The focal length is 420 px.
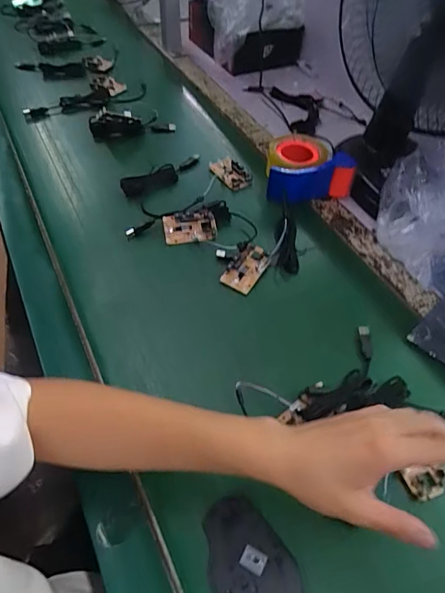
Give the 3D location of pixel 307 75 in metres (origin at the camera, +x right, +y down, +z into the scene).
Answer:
(0.222, -0.582, 1.114)

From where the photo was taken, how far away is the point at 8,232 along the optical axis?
0.675 meters

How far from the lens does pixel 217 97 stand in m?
0.950

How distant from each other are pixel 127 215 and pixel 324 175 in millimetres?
331

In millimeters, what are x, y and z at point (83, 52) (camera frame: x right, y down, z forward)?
(-383, -673, 1171)

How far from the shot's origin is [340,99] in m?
0.978

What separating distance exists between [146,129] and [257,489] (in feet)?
2.323

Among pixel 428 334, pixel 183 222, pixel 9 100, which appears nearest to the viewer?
pixel 428 334

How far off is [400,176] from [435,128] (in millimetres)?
80

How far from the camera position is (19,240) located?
26.13 inches

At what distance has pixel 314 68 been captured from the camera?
110.3cm

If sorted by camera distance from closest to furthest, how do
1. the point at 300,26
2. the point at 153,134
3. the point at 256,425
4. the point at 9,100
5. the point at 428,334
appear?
the point at 256,425 < the point at 428,334 < the point at 153,134 < the point at 9,100 < the point at 300,26

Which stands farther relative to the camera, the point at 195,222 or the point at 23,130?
the point at 23,130

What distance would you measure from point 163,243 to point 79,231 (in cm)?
13.8

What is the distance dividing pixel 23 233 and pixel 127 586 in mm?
520

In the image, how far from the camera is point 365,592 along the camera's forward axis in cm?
41.3

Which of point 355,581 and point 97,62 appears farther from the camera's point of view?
point 97,62

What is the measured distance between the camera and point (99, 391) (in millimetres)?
378

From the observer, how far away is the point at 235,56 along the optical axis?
995 millimetres

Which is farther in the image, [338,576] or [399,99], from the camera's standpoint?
[399,99]

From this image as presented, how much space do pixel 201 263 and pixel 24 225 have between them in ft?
0.996

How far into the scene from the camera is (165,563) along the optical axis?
38.2 cm

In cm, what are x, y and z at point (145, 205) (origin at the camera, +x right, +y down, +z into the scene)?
(-12.5, -14.7, 68.5)
